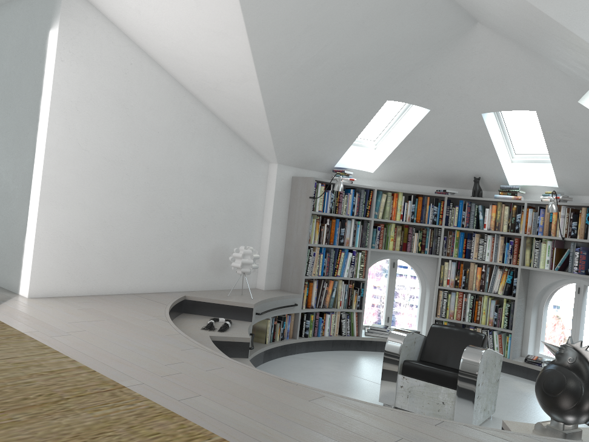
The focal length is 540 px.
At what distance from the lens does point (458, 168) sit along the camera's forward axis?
672 cm

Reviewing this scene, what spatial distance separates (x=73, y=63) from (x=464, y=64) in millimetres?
3695

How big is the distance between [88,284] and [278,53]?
8.49 ft

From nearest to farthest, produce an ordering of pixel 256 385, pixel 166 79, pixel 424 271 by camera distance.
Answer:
pixel 256 385 < pixel 166 79 < pixel 424 271

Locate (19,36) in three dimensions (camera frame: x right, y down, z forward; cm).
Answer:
(-250, -167, 485)

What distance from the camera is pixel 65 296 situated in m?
4.59

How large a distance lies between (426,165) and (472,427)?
184 inches

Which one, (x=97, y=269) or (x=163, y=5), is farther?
(x=97, y=269)

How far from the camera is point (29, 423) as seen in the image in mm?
177

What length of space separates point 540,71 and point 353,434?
4.08 metres

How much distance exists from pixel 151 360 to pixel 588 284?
5229 millimetres

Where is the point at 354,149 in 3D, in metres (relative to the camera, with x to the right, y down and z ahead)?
(0.77, -0.91, 6.81)

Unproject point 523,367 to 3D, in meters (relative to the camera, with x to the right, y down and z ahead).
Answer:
(2.65, 1.70, 6.25)

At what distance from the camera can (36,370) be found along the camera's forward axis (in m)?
0.23

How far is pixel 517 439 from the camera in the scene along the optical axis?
241cm

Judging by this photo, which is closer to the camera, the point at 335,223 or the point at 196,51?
the point at 196,51

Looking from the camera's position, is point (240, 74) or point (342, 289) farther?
point (342, 289)

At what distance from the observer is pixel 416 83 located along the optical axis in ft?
18.3

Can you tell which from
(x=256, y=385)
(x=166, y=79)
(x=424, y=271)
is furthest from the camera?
(x=424, y=271)

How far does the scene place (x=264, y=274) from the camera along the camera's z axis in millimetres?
6256

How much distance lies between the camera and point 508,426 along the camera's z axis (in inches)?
121

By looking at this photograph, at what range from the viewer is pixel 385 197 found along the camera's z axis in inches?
267

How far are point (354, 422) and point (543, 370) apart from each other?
4.10ft
